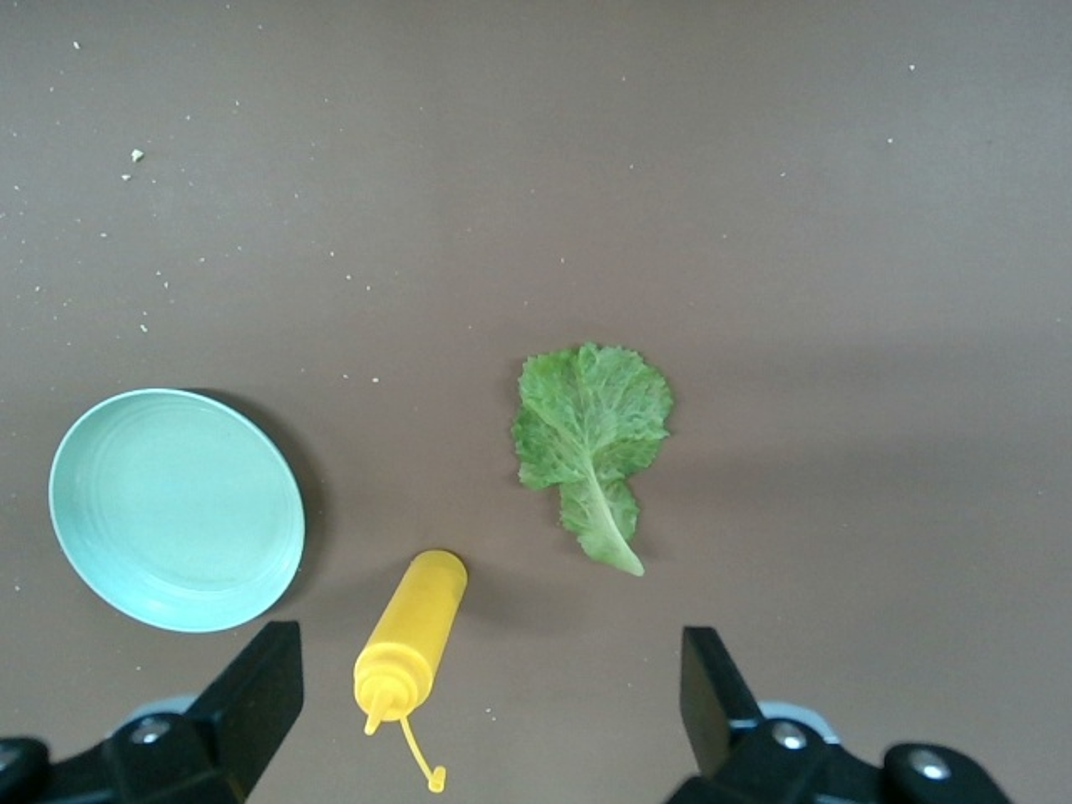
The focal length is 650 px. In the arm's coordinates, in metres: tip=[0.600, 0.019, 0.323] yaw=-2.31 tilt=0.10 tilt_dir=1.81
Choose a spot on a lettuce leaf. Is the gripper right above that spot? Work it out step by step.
Lettuce leaf: pixel (587, 431)
Where the gripper would land: (544, 405)
Error right in the picture ≈ 0.030 m
Error up in the picture ≈ -0.018 m
Picture right, in the arm's axes = (cos(yaw), sin(yaw)) = (cos(-2.31), sin(-2.31)) = (-0.674, -0.739)
Picture up, in the arm's axes = (-sin(yaw), cos(yaw)) = (0.739, -0.674)
Move = error right × picture right + error up × picture up = 0.030 × (-0.674, -0.739) + (-0.018) × (0.739, -0.674) = (-0.034, -0.010) m
New position = tip + move = (0.600, 0.019) + (-0.034, -0.010) = (0.566, 0.009) m
Distance to move = √((-0.034)² + (-0.010)²) = 0.035 m
Lined up (within 0.02 m)? 0.035 ≥ 0.02, so no
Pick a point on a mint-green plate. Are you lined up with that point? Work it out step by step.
Mint-green plate: pixel (173, 498)
Where the gripper would land: (544, 405)
Error right in the picture ≈ -0.295 m
Error up in the picture ≈ -0.078 m
Picture right, in the arm's axes = (cos(yaw), sin(yaw)) = (cos(-2.31), sin(-2.31)) = (-0.674, -0.739)
Picture up, in the arm's axes = (-sin(yaw), cos(yaw)) = (0.739, -0.674)
Move = error right × picture right + error up × picture up = -0.295 × (-0.674, -0.739) + (-0.078) × (0.739, -0.674) = (0.141, 0.271) m
New position = tip + move = (0.600, 0.019) + (0.141, 0.271) = (0.741, 0.290) m
Distance to move = √(0.141² + 0.271²) = 0.305 m
Lined up (within 0.02 m)? 0.305 ≥ 0.02, so no
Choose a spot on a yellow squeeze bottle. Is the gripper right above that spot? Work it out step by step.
Yellow squeeze bottle: pixel (396, 665)
Where the gripper would land: (544, 405)
Error right in the picture ≈ -0.081 m
Error up in the picture ≈ -0.127 m
Picture right, in the arm's axes = (cos(yaw), sin(yaw)) = (cos(-2.31), sin(-2.31)) = (-0.674, -0.739)
Picture up, in the arm's axes = (-sin(yaw), cos(yaw)) = (0.739, -0.674)
Move = error right × picture right + error up × picture up = -0.081 × (-0.674, -0.739) + (-0.127) × (0.739, -0.674) = (-0.039, 0.145) m
New position = tip + move = (0.600, 0.019) + (-0.039, 0.145) = (0.561, 0.164) m
Distance to move = √((-0.039)² + 0.145²) = 0.150 m
Lined up (within 0.02 m)? 0.150 ≥ 0.02, so no
